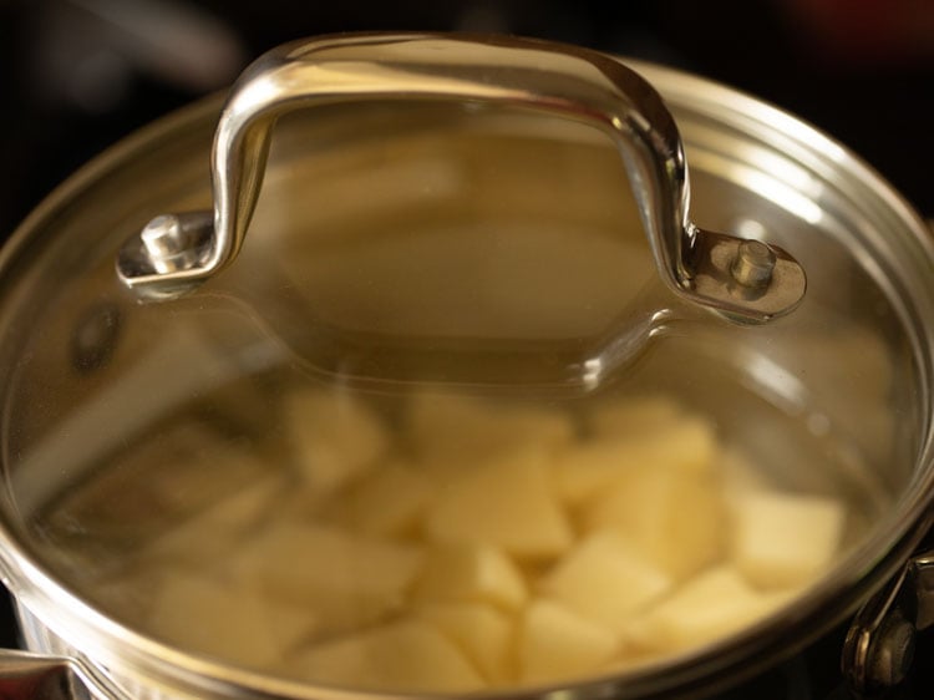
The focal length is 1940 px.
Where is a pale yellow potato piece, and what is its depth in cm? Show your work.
Position in the image: (391, 660)
Edge pixels: (294, 660), (478, 673)
Span in the image = √((478 − 294)² + (673 − 660)²) = 184 px
Physical span ≈ 2.9 cm
Distance from the camera = focal length × physical span / span in the image = 1940 × 2.9 / 184 = 30.6 cm
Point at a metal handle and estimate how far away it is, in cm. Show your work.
Position in the image: (466, 80)
Edge pixels: (217, 130), (800, 269)
Span in the image = √((800 − 217)² + (269 − 130)²) = 599 px
Physical span ≈ 9.9 cm
Distance from the camera = focal length × physical span / span in the image = 1940 × 9.9 / 599 = 32.1 cm
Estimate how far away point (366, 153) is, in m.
0.41
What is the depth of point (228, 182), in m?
0.33
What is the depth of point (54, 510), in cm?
33.3
